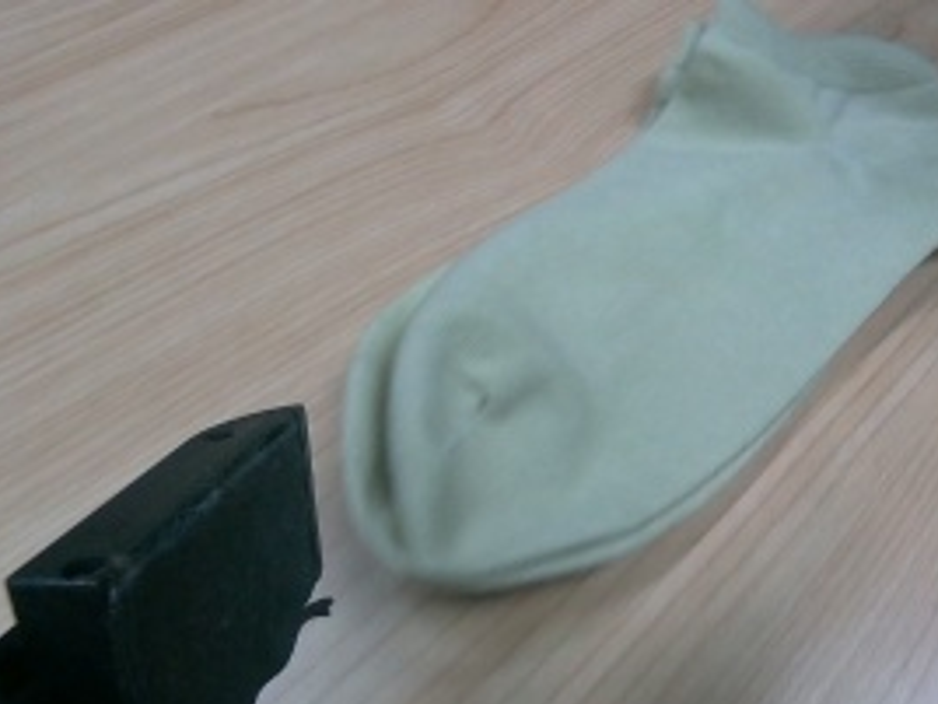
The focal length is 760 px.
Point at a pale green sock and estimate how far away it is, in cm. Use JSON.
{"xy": [586, 369], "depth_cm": 15.5}
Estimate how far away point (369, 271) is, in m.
0.174
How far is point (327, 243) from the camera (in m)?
0.177
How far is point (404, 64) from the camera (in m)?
0.214
